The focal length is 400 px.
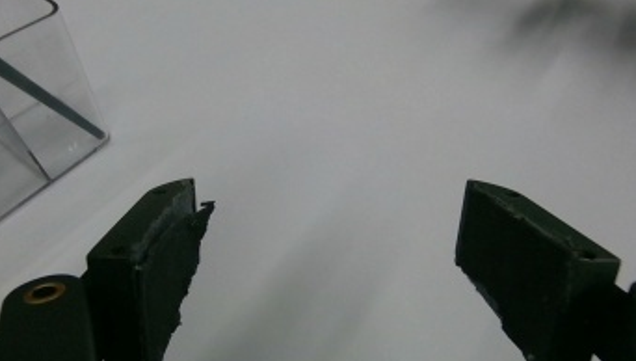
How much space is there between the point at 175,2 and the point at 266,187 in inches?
7.42

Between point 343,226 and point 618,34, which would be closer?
point 343,226

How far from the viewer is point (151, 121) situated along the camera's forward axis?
9.49 inches

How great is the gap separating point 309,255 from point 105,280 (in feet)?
0.48

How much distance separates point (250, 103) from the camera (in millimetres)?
261

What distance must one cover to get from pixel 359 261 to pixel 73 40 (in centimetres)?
24.9

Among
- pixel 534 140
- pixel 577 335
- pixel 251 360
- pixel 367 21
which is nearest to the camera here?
pixel 577 335

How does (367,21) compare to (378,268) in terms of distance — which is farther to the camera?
(367,21)

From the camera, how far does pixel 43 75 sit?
169 millimetres

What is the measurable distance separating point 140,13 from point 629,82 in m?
0.39

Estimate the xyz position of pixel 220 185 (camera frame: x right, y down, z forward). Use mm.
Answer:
(-55, 3, 223)

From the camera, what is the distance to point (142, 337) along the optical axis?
2.67 inches

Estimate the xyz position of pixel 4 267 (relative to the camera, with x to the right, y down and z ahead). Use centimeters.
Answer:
(-14.8, 4.1, 18.0)

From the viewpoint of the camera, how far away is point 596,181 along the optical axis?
0.27m

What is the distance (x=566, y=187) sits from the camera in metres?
0.26

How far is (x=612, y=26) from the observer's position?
0.38m

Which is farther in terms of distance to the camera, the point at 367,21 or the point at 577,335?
the point at 367,21

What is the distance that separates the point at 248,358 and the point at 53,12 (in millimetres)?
170

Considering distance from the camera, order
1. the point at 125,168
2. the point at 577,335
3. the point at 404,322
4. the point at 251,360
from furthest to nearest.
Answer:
the point at 125,168 → the point at 404,322 → the point at 251,360 → the point at 577,335

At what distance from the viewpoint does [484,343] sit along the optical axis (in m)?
0.20

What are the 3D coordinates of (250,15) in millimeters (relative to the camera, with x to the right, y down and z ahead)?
(-54, -130, 314)

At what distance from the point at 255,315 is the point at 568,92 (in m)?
0.28

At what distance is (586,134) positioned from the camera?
29.0 centimetres
